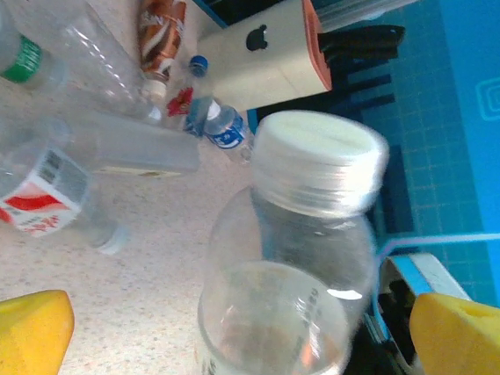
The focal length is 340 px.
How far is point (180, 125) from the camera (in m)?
0.462
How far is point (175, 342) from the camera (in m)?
0.444
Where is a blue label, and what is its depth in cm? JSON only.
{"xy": [232, 137], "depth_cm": 57.0}
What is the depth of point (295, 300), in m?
0.121
